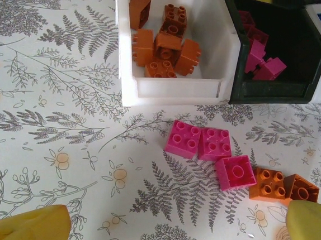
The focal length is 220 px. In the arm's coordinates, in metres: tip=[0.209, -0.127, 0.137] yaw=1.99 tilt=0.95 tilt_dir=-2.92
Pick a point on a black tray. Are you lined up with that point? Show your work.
Black tray: at (320, 62)
Spot straight below the gripper: (142, 230)
Gap right in the image ≈ 0.195 m
Gap up in the image ≈ 0.181 m
Image right, in the arm's axes = (cos(yaw), sin(yaw)) = (cos(1.99), sin(1.99)) = (-0.407, 0.913)
Image up, in the arm's axes = (-sin(yaw), cos(yaw)) = (-0.913, -0.407)
Move = gap right · image right + gap up · image up = 0.195 · (-0.407, 0.913) + 0.181 · (-0.913, -0.407) = (-0.245, 0.104) m
Target = tip + move = (0.209, -0.127) + (-0.245, 0.104) = (-0.036, -0.023) m
Length of the move = √((-0.245)² + 0.104²) = 0.266 m
Lined up (within 0.02 m)? 0.266 ≥ 0.02, so no
